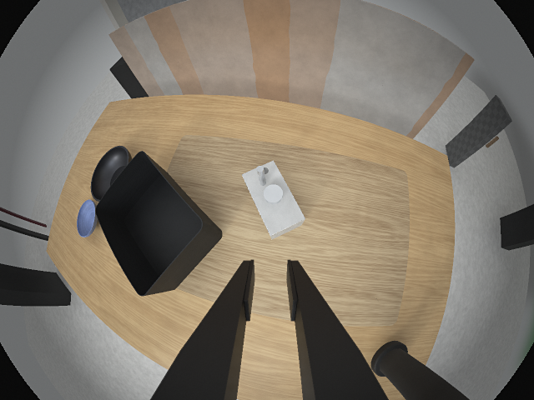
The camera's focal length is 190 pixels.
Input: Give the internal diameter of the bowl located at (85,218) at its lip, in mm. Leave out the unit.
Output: 112
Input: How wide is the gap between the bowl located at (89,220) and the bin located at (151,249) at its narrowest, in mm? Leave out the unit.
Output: 109
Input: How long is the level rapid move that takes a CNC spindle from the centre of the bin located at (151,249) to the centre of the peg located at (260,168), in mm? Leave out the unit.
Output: 239
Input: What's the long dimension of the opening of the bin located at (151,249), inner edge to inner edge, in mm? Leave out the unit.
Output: 233
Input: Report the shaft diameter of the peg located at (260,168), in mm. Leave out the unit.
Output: 11
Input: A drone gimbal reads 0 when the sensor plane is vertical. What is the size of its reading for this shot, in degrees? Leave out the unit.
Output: 71
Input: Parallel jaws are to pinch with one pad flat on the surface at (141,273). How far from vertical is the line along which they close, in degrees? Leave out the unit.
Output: 90
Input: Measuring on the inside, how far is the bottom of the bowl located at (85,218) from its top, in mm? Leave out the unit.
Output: 28
